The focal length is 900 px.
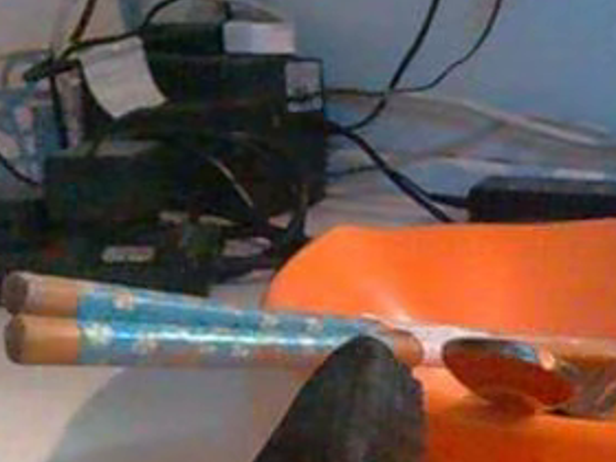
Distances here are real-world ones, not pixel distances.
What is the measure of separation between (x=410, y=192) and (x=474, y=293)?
11.94 inches

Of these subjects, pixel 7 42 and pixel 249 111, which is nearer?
pixel 249 111

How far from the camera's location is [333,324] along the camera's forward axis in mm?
187

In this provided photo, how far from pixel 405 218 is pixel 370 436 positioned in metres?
0.529

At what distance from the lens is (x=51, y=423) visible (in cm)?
32.7

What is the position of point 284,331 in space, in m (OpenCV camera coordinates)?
(-0.004, 0.020, 0.179)

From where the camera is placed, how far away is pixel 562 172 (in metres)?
0.599

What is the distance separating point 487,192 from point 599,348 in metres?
0.326

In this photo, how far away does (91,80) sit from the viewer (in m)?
0.606

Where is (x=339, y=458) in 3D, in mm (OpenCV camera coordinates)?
(3, 19, 75)

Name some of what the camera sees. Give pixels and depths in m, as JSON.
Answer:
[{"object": "spoon", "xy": [535, 370], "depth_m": 0.156}]

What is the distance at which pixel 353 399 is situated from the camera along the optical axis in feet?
0.284

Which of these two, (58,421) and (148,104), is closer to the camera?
(58,421)

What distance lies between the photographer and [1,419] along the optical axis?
13.10 inches

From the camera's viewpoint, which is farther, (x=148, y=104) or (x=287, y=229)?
(x=148, y=104)

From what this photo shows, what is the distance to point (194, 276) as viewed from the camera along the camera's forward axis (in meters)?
0.459

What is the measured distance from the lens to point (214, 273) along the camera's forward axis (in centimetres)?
47.9

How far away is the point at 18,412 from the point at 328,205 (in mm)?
345
